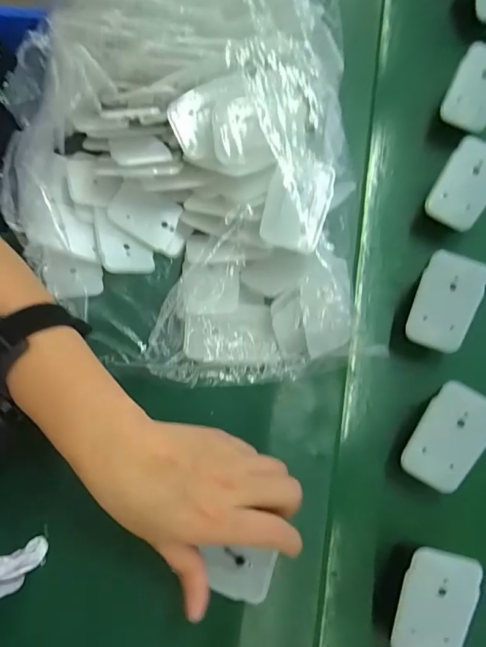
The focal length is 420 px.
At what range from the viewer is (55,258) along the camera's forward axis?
32.3 centimetres

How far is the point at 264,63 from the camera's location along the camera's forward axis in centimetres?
33.5

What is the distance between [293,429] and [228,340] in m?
0.084

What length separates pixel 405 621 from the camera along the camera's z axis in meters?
0.248

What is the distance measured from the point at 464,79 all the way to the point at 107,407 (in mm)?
402

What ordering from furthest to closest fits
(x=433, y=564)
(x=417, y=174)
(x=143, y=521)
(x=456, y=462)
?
(x=417, y=174), (x=456, y=462), (x=433, y=564), (x=143, y=521)

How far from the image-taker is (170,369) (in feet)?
1.001

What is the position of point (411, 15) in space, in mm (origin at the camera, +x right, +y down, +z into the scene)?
(189, -346, 542)

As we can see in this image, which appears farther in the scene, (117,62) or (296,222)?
(117,62)

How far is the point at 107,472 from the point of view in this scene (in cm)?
22.7

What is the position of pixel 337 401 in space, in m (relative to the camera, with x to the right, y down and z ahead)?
(0.069, 0.060, 0.315)

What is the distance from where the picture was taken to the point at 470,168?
369 mm

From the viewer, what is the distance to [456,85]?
0.402 meters

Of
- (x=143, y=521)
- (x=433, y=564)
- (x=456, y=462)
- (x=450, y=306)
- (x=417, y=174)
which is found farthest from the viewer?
(x=417, y=174)

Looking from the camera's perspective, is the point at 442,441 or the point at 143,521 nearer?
the point at 143,521

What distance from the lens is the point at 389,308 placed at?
1.223 ft

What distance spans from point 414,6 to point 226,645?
66.6cm

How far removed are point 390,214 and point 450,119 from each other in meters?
0.098

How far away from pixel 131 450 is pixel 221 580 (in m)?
0.118

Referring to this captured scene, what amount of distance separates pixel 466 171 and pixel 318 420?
233 millimetres

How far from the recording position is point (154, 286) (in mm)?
346

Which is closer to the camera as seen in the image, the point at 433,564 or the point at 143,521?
the point at 143,521

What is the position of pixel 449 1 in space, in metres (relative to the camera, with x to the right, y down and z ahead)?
(0.209, -0.328, 0.496)
